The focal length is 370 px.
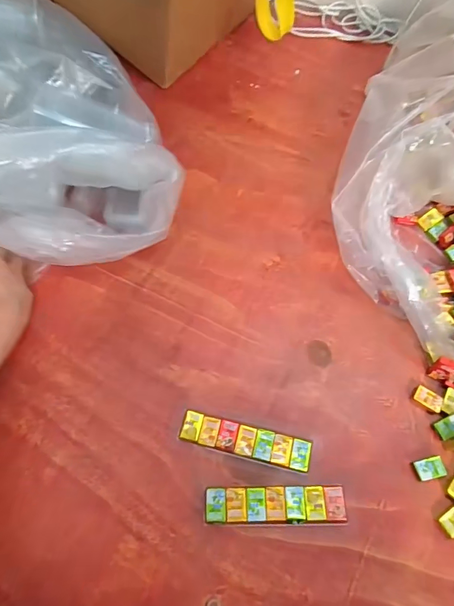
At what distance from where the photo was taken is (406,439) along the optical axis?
1.151 feet

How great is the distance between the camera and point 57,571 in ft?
1.005

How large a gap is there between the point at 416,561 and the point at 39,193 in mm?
489

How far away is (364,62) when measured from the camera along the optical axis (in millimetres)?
567

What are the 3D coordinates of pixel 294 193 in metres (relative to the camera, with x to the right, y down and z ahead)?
(0.087, -0.142, 0.481)

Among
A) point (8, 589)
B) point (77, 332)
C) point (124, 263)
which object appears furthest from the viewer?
point (124, 263)

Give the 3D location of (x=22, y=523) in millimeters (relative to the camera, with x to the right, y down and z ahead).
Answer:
(-177, 191, 319)

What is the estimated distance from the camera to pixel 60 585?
0.991ft

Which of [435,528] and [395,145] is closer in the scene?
[435,528]

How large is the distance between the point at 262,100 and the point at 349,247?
0.307 metres

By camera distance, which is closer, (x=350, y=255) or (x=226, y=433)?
(x=226, y=433)

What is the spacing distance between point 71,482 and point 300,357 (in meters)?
0.246

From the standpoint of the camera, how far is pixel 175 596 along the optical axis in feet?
0.979

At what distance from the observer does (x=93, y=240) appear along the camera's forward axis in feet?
1.269

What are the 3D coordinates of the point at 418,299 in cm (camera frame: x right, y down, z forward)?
(18.8, -0.3, 36.2)

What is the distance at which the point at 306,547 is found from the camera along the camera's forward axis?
1.029ft

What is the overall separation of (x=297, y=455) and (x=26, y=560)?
0.804 feet

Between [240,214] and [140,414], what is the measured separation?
26.4cm

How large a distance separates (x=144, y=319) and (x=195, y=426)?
12.8cm

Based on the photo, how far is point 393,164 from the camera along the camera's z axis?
1.177 feet

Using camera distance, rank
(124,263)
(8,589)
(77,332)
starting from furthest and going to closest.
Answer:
(124,263) → (77,332) → (8,589)

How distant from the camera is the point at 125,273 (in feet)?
1.402

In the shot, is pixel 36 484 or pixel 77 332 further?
pixel 77 332
